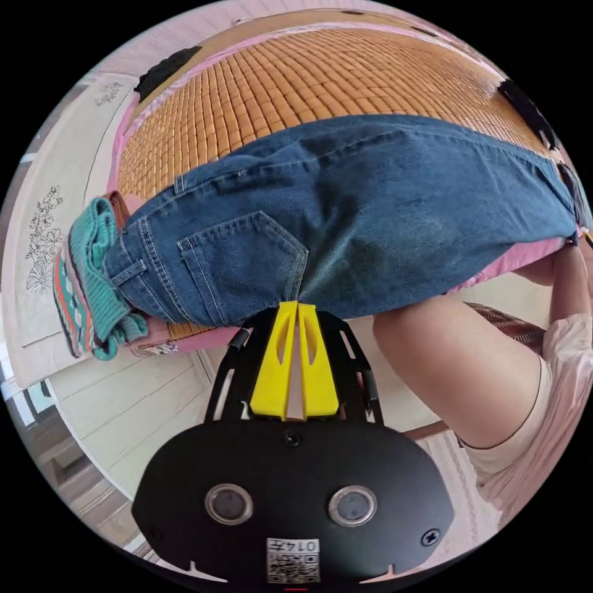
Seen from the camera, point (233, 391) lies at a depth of 6.4 cm.
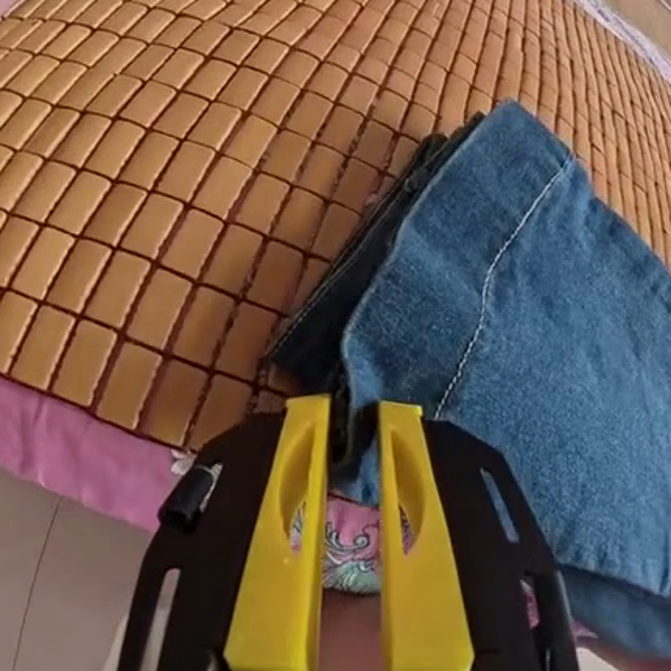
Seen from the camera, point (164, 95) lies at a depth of 26.0 cm.
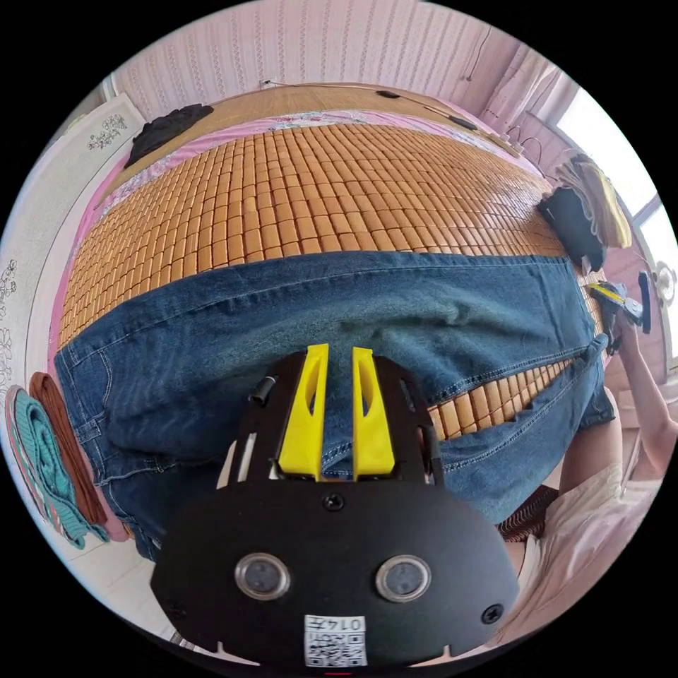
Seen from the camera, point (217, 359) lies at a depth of 13.0 cm.
